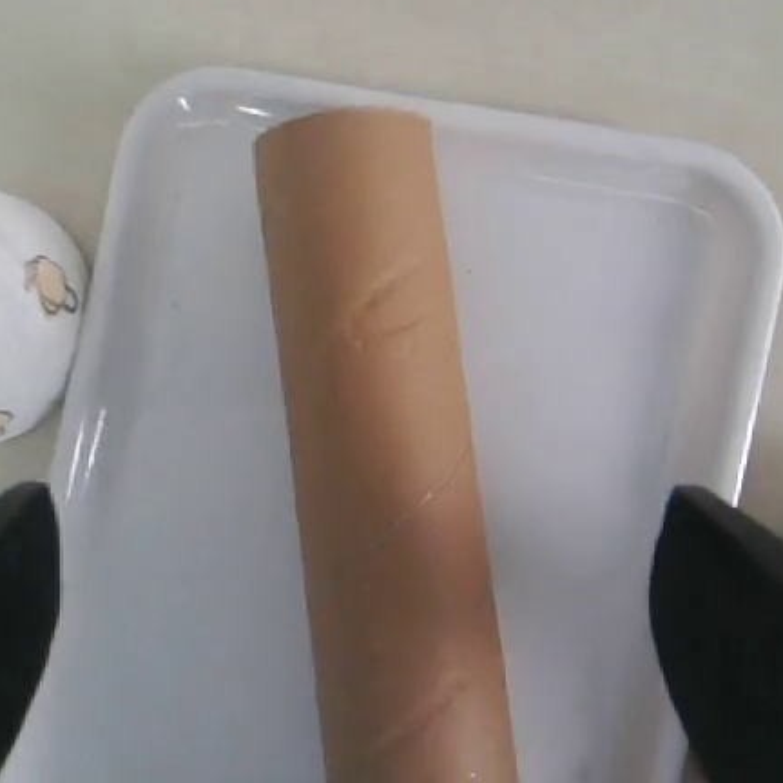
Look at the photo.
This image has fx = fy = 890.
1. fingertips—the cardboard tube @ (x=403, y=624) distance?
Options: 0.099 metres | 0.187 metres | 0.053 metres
0.099 metres
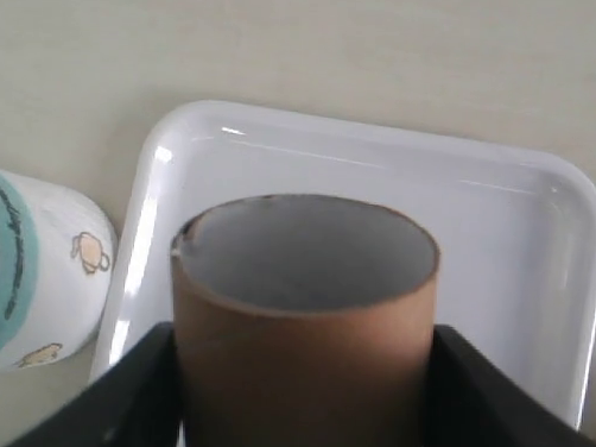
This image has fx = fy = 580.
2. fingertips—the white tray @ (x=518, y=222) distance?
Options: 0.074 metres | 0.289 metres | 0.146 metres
0.146 metres
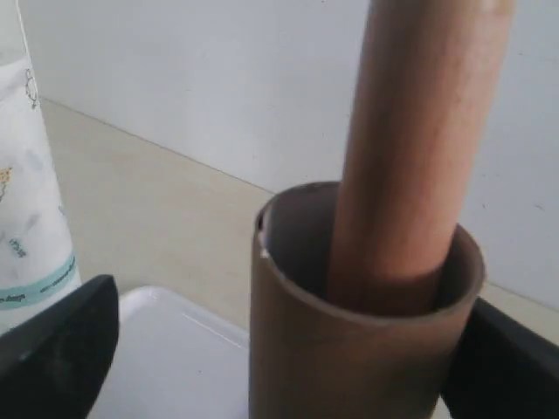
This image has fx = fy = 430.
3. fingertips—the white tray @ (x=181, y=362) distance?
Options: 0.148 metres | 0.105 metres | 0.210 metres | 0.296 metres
0.296 metres
